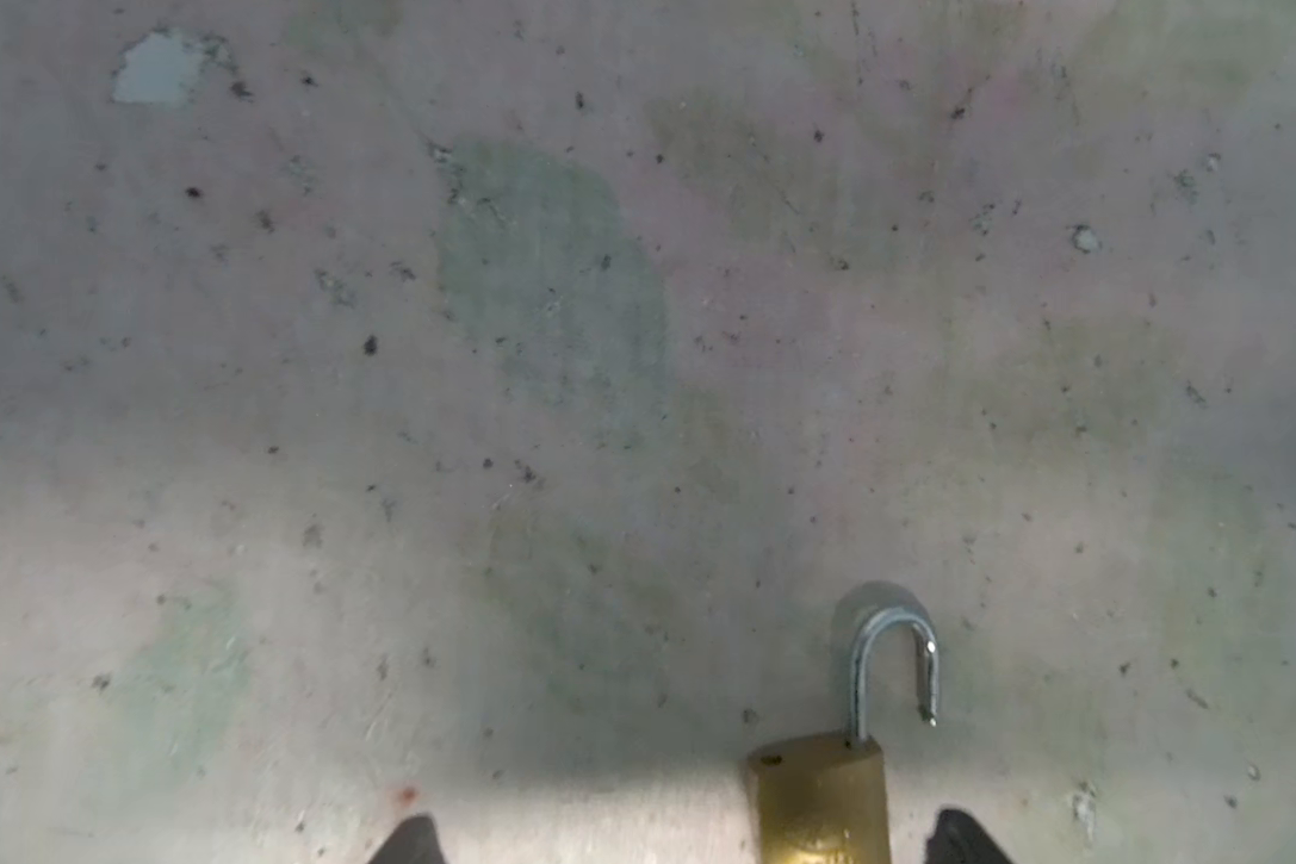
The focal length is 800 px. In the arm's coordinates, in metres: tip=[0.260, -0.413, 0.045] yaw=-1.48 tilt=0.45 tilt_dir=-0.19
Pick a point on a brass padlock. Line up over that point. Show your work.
Brass padlock: at (823, 826)
Where the gripper would land: (640, 721)
Gap right in the image ~ 0.027 m
Gap up in the image ~ -0.012 m
Image right, in the arm's axes = (cos(yaw), sin(yaw)) = (cos(-1.48), sin(-1.48)) = (0.091, -0.996)
Image up, in the arm's axes = (-sin(yaw), cos(yaw)) = (0.996, 0.091)
Move = gap right * image right + gap up * image up = 0.027 * (0.091, -0.996) + (-0.012) * (0.996, 0.091) = (-0.009, -0.028) m
Target = tip + move = (0.260, -0.413) + (-0.009, -0.028) = (0.251, -0.441) m
Distance to move = sqrt((-0.009)**2 + (-0.028)**2) = 0.029 m
Already lined up (within 0.02 m)? 0.029 >= 0.02, so no
